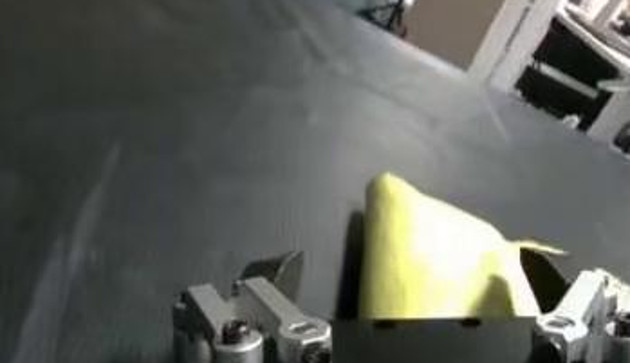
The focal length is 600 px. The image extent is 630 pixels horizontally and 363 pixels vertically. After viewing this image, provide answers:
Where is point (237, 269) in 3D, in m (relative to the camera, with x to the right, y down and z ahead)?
(-0.027, 0.031, 0.224)

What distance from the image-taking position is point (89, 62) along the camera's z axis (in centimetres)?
29.5

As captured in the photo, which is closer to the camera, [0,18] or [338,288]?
[338,288]

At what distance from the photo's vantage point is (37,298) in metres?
0.179

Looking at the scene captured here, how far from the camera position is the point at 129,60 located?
313mm

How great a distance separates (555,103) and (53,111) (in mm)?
4037

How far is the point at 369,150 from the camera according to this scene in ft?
1.136

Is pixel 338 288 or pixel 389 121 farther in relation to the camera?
pixel 389 121

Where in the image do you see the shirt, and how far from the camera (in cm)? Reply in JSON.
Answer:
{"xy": [444, 266], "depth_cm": 23.0}

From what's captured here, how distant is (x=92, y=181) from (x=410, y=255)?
12.0 cm

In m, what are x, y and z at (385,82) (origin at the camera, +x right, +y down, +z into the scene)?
(0.055, -0.077, 0.454)

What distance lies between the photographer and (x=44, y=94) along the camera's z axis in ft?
0.846

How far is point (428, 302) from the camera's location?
21.6 cm

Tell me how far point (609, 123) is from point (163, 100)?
146.1 centimetres

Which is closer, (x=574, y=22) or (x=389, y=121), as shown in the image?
(x=389, y=121)

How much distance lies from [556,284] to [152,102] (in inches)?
7.76

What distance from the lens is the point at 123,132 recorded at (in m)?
0.261

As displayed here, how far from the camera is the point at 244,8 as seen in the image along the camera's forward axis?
45.1 centimetres
